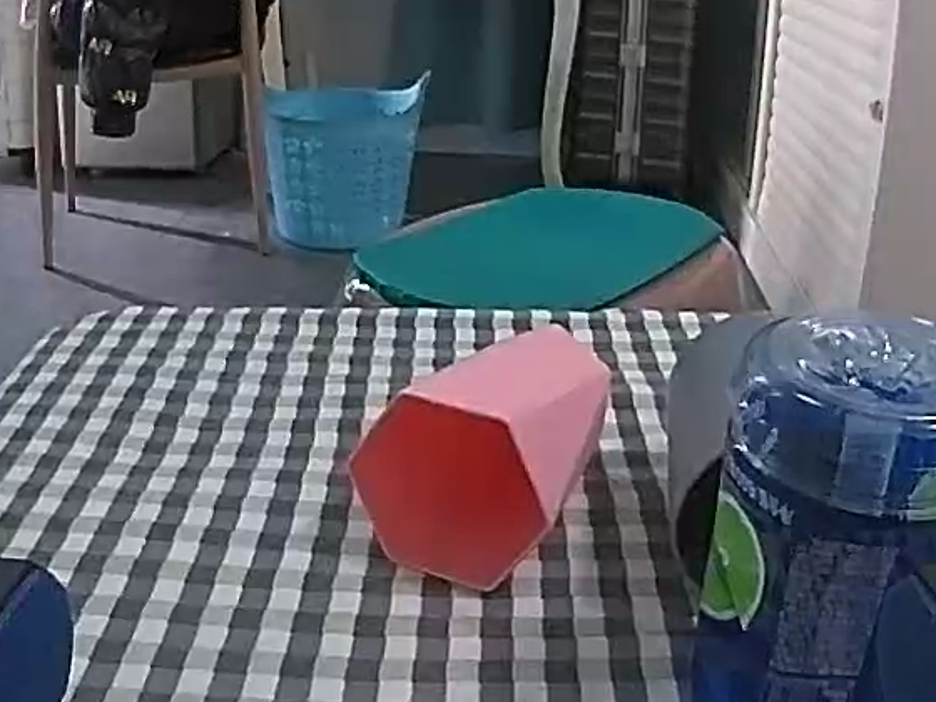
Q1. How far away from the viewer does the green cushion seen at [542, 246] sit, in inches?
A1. 30.4 inches.

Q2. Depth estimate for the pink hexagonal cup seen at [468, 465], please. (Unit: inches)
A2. Depth: 12.2 inches.

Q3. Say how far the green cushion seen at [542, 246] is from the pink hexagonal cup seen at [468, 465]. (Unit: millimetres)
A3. Straight line: 473 millimetres.

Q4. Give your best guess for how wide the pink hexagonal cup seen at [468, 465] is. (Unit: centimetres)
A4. About 6.0 centimetres, judging by the image.

